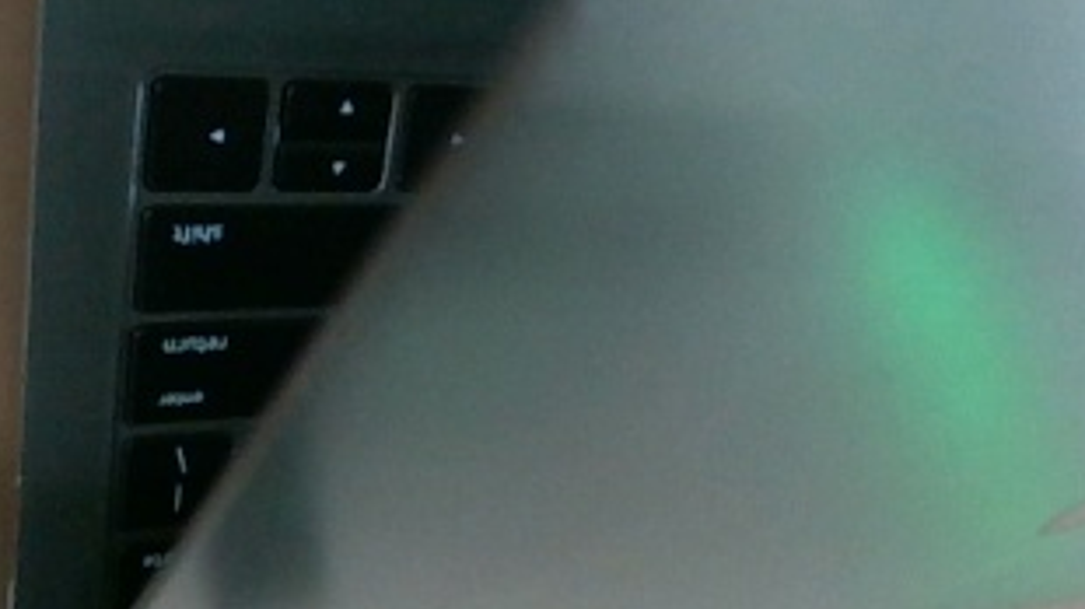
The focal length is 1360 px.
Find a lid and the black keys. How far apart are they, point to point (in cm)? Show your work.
Lid: pixel (925, 313), depth ≈ 25.4 cm
Black keys: pixel (260, 278), depth ≈ 20.1 cm
Gap in the image plane ≈ 12.1 cm
Depth gap = 25.4 - 20.1 = 5.3 cm
Distance = √(gap in the image plane² + depth gap²) = √(12.1² + 5.3²) = 13.2 cm
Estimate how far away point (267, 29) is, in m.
0.186
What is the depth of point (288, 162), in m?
0.195
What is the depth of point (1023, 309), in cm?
26.5
